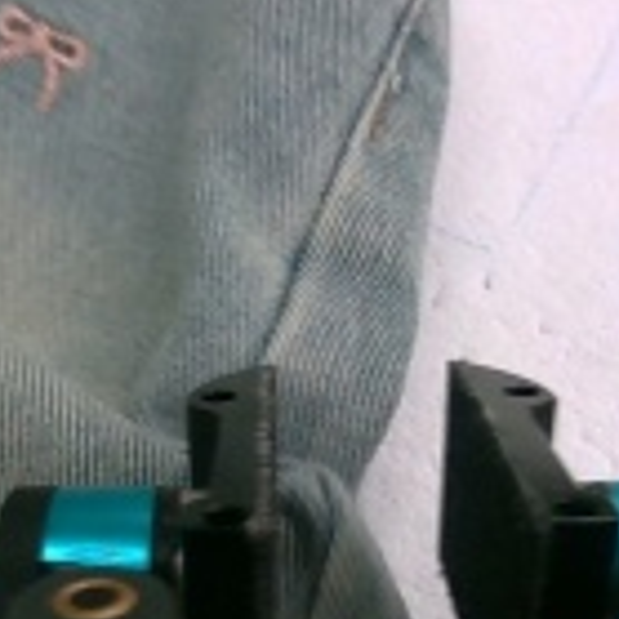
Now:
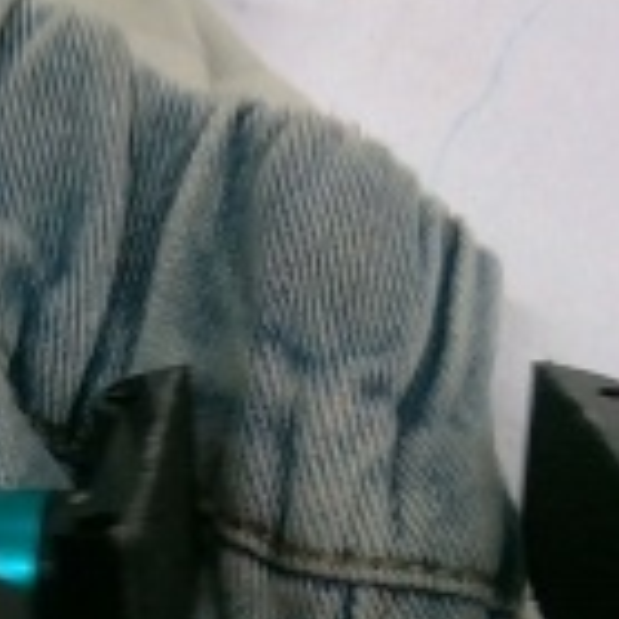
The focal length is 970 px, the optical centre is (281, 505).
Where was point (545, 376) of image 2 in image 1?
on the gripper
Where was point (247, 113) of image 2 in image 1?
out of view
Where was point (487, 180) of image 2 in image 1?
out of view
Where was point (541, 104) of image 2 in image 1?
out of view
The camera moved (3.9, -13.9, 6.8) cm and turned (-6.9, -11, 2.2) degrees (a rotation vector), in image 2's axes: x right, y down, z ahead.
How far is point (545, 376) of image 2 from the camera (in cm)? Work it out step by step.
Match in image 1: it moves with the camera, so can't triangulate
Depth ≈ 11.2 cm
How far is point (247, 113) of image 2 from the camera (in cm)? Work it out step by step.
Match in image 1: out of view, so can't triangulate
Depth ≈ 13.8 cm
